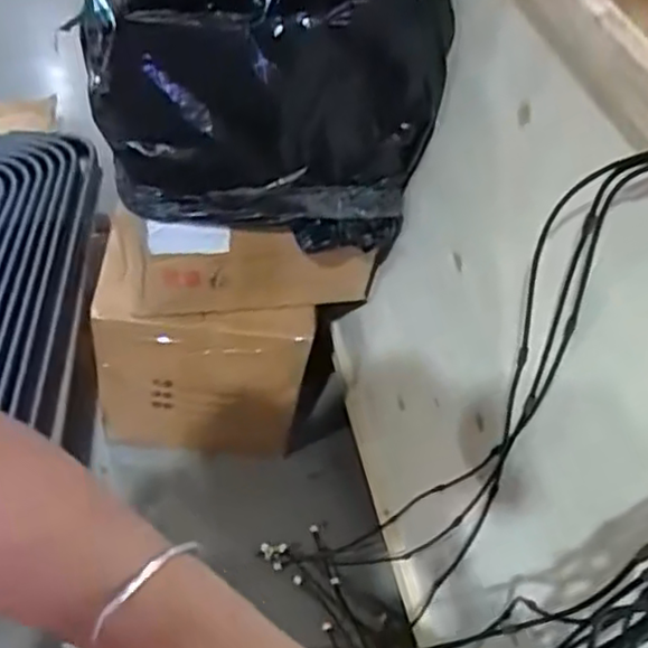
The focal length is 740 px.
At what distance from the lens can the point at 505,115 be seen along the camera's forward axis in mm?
763

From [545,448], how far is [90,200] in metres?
1.160

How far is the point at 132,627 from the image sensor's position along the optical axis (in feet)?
0.785

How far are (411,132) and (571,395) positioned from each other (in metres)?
0.374

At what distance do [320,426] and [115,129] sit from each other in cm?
71.0

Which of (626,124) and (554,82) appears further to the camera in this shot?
(554,82)

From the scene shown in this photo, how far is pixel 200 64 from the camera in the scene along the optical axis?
741 mm

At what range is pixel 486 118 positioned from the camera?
813mm

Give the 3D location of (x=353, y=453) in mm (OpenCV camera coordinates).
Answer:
(47, 219, 1239)

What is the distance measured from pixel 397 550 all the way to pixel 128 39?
0.725 meters

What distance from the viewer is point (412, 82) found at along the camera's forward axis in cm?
82.7

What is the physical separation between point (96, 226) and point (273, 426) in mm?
684

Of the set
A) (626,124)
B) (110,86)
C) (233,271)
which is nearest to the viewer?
(626,124)

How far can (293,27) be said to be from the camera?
0.727 meters

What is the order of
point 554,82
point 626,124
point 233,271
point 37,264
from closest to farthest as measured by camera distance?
point 626,124 < point 554,82 < point 233,271 < point 37,264

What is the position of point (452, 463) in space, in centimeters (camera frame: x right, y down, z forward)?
(15.0, 16.7, 88.9)

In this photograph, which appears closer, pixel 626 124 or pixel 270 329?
pixel 626 124

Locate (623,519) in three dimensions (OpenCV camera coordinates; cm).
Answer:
(23.0, 15.4, 59.6)

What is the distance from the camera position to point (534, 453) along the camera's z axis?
0.708m

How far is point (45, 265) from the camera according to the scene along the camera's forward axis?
1.416 meters

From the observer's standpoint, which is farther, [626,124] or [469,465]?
[469,465]

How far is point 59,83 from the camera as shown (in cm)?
204.5

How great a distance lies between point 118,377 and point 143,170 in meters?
0.391
